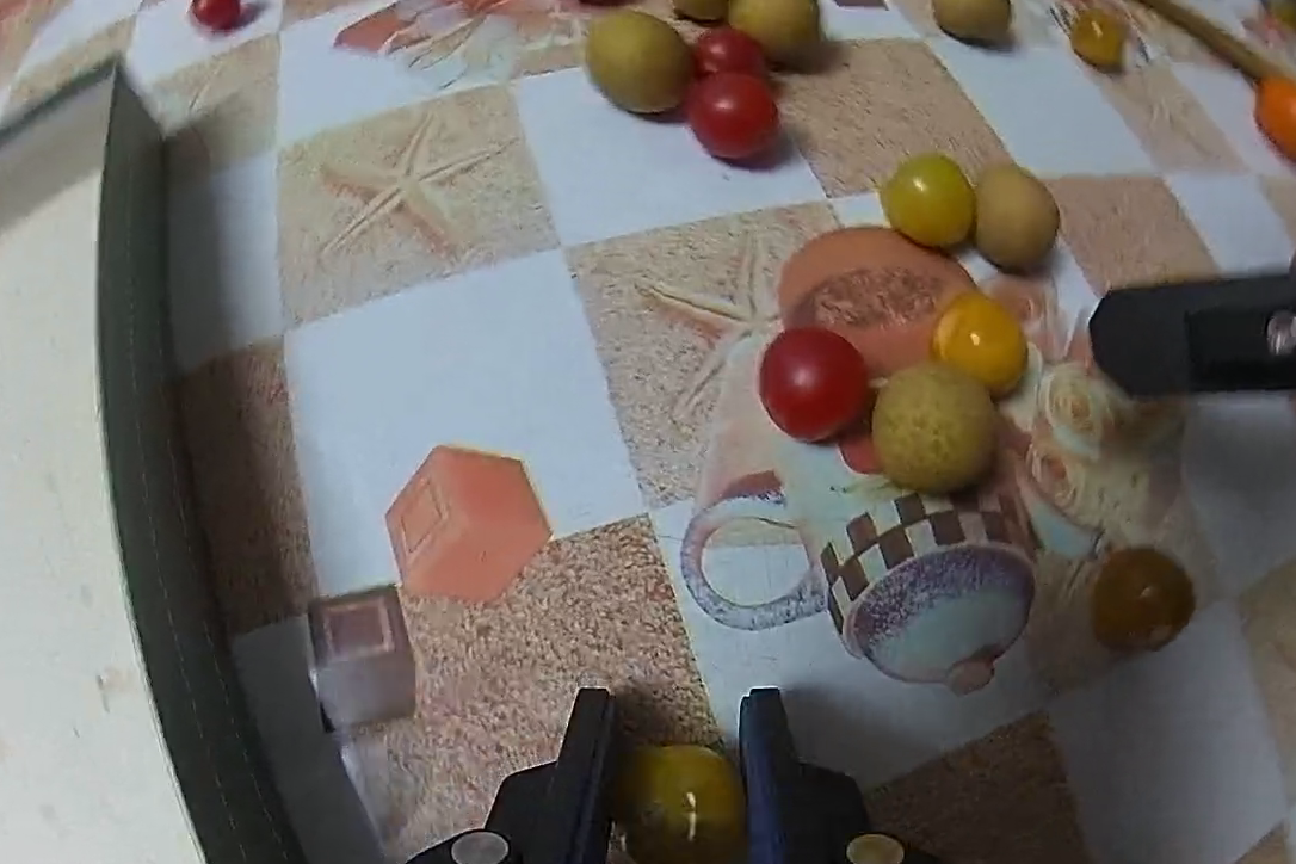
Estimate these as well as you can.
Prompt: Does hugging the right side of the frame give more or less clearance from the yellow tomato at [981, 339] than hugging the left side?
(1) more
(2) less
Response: (2) less

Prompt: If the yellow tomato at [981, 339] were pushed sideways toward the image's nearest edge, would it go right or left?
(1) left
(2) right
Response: (2) right

